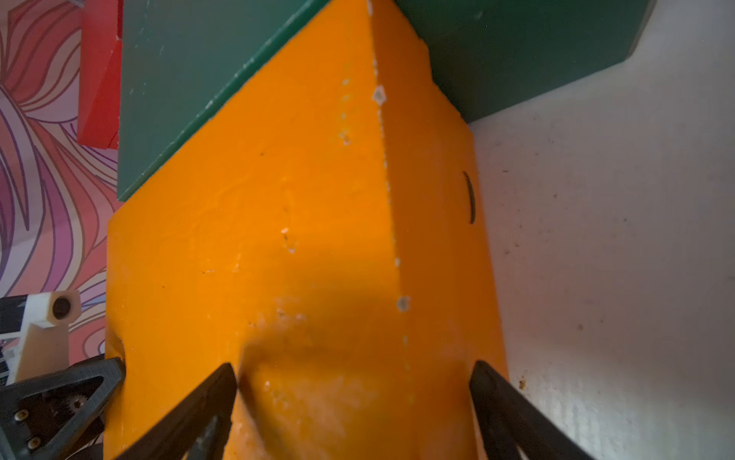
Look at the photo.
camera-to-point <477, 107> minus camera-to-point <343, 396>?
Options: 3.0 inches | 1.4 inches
3.0 inches
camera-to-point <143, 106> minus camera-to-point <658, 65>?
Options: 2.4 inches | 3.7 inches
2.4 inches
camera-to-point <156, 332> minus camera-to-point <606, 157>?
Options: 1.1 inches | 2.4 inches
1.1 inches
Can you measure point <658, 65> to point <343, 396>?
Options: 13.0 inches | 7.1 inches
7.1 inches
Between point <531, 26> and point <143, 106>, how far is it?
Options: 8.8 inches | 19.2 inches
8.8 inches
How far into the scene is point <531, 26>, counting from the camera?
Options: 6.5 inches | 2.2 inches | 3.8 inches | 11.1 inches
3.8 inches
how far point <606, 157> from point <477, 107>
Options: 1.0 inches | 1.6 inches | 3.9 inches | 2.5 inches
2.5 inches
